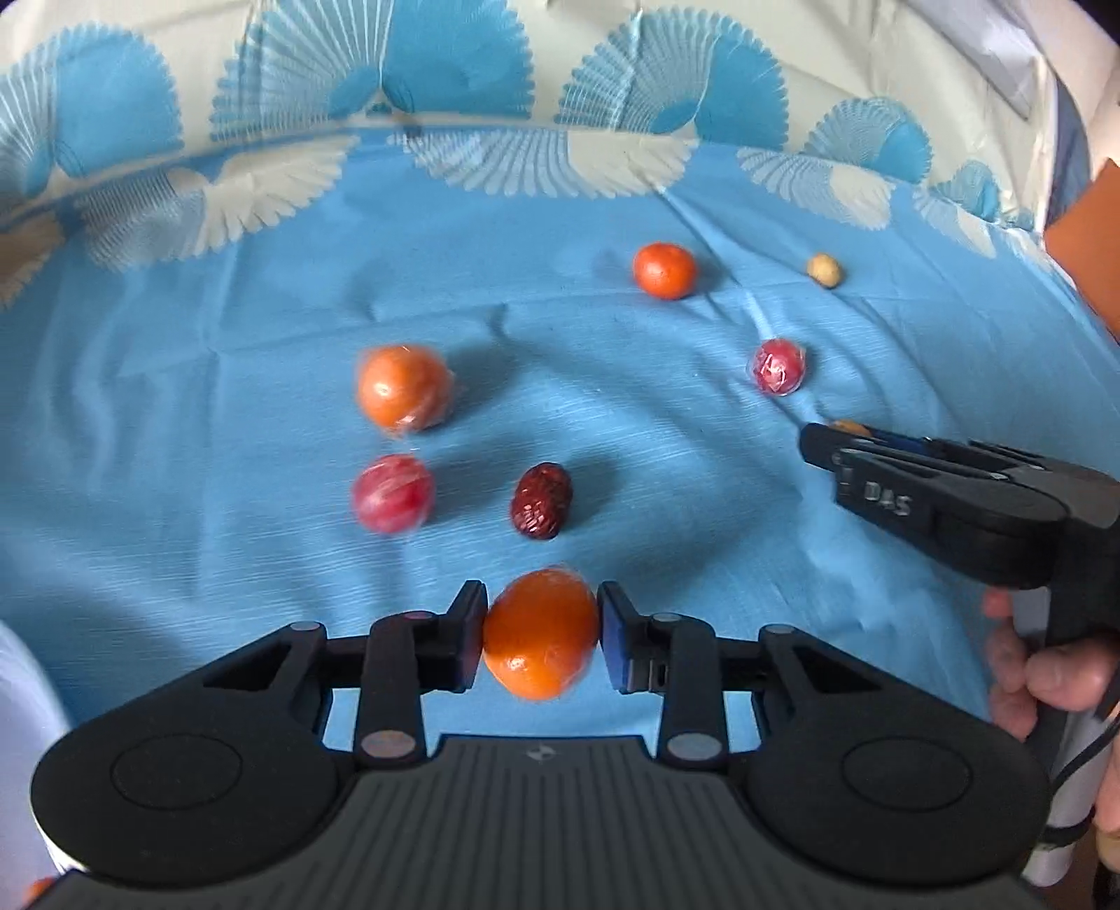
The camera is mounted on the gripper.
[request] From the point of view of a person staring straight into this camera, is the blue cloth @ (211,421) toward their left or right?
[reply] right
[request] A scan reads the image's pixels row by row starting from the top. Which does it reach first, the small pale round fruit @ (824,270) or the dried red date?
[reply] the small pale round fruit
[request] If they were matching objects, which would take up more pixels in this wrist-camera shot, the small pale round fruit @ (824,270) or the wrapped red fruit @ (393,492)?
[reply] the wrapped red fruit
[request] When passing the wrapped red fruit @ (393,492) over to the small pale round fruit @ (824,270), does the object travel leftward in the photo?
[reply] no
[request] Is it accurate to tell a viewer of this photo that the small pale round fruit @ (824,270) sits on the left side of the wrapped red fruit @ (393,492)?
[reply] no
[request] Suppose you skip the small pale round fruit @ (824,270) except when it is nearer the camera than the dried red date. Do you skip the small pale round fruit @ (824,270)?
[reply] yes
